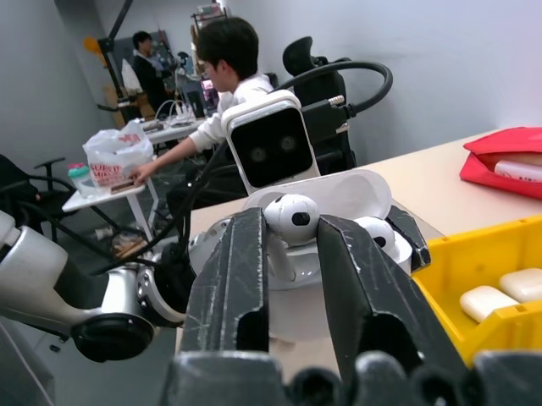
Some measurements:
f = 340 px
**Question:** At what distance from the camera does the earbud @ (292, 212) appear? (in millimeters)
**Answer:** 98 millimeters

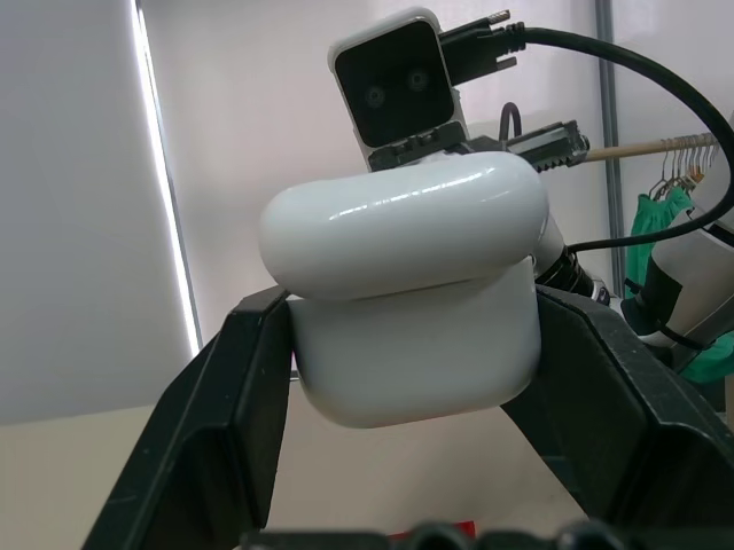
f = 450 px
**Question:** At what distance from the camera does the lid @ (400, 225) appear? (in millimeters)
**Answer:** 75 millimeters

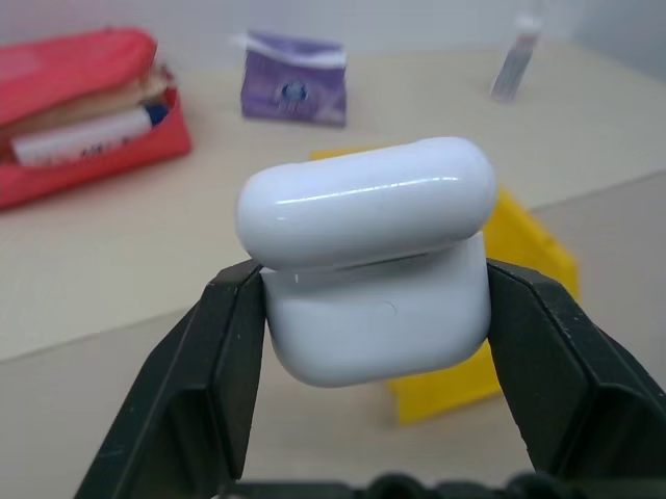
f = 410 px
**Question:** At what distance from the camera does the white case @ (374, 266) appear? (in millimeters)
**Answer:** 87 millimeters

